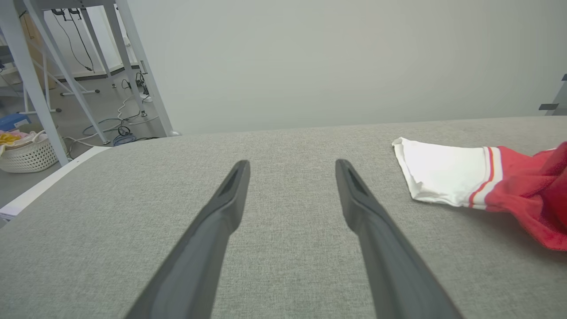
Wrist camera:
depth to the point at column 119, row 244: 20.6 centimeters
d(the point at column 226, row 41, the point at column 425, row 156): 49.3 centimeters
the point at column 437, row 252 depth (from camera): 17.9 centimeters
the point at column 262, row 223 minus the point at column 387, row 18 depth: -27.9 centimeters
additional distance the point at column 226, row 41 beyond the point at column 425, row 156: 24.1 centimeters
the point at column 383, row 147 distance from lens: 31.7 centimeters
